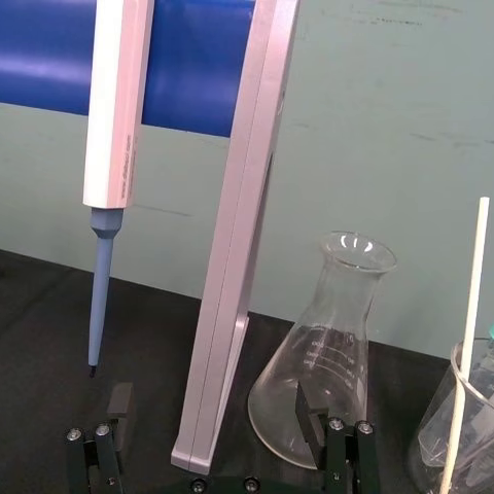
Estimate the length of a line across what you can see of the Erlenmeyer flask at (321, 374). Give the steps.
Physical size ≈ 15.5 cm
Opposite edges: (283, 457), (382, 245)
Size in the image = √((382 − 283)² + (457 − 245)²) = 234 px
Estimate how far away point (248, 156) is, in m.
0.209
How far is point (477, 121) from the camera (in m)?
0.503
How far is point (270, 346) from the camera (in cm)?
37.9
